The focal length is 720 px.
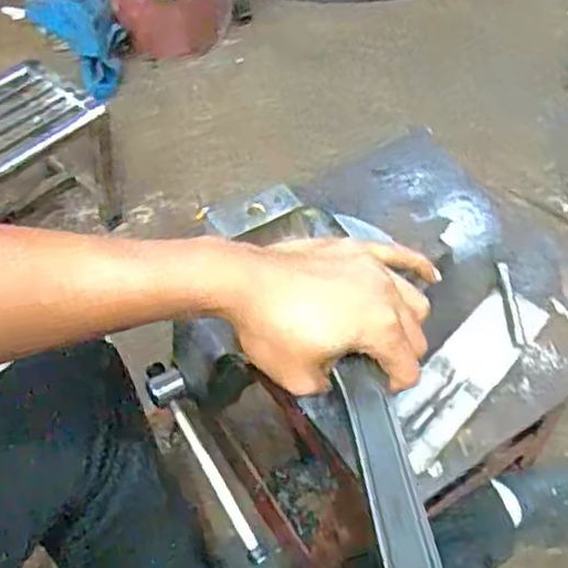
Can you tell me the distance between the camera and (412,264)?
474 mm

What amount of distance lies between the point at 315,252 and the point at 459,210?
43.2 cm

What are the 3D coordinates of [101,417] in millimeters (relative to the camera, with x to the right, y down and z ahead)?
(-156, 113, 614)

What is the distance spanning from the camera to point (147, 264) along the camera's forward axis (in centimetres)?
39.5

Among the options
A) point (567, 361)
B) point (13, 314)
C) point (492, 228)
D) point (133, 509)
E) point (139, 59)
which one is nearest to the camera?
point (13, 314)

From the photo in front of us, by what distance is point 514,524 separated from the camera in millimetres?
904

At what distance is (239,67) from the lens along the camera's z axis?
1.559 metres

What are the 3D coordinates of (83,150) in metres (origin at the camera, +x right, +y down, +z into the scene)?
(-0.310, -0.206, 1.099)

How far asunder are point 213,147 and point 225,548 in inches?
31.06

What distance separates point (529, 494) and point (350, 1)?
4.186ft

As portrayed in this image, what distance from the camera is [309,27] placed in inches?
70.90

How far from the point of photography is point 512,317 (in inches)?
29.19

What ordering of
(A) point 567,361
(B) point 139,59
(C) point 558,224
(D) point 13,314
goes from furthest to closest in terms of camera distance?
(B) point 139,59
(C) point 558,224
(A) point 567,361
(D) point 13,314

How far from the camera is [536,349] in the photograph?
724mm

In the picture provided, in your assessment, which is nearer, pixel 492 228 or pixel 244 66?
pixel 492 228

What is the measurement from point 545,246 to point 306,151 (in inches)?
27.23

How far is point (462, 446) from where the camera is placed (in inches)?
26.17

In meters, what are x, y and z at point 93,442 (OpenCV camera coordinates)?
(-0.159, 0.132, 0.602)

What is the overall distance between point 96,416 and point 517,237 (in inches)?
19.94

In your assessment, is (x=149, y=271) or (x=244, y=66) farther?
(x=244, y=66)

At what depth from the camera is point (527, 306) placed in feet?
2.472

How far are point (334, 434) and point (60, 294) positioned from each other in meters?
0.348
